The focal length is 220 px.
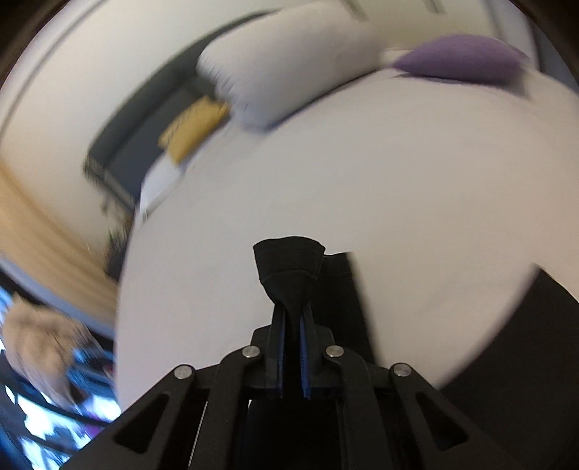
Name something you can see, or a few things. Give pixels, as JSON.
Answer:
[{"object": "pant leg", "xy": [290, 264]}]

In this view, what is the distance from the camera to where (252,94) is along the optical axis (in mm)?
528

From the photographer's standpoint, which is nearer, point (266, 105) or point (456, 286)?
point (456, 286)

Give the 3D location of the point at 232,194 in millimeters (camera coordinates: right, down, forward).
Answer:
(-142, -134, 515)

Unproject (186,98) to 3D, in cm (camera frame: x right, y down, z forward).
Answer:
(-72.0, -103.1, 114.2)

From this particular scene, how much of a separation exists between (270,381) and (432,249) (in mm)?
206

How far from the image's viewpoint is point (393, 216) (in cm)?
24.6

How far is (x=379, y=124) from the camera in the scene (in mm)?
373

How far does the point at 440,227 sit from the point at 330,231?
0.457 ft

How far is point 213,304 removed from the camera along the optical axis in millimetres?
327

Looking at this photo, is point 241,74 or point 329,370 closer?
point 329,370

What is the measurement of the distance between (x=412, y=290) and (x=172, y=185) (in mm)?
1132

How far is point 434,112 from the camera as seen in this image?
309 mm

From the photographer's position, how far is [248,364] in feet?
0.238

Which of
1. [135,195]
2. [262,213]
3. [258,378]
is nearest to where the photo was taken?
[258,378]

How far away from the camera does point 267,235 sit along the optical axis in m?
0.348

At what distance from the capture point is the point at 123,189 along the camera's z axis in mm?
1229

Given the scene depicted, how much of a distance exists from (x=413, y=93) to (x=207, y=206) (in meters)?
0.612
